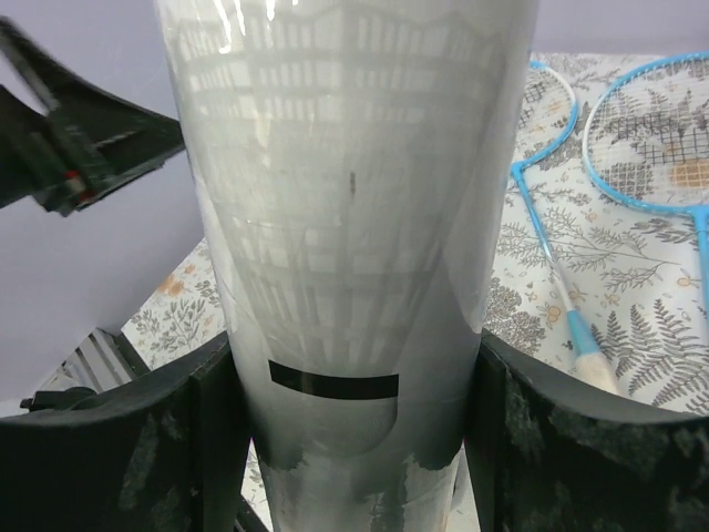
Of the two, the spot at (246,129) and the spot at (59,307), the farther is the spot at (59,307).
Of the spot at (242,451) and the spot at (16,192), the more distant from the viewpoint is the spot at (16,192).
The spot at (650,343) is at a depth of 36cm.
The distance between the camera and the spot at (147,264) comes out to 75cm.
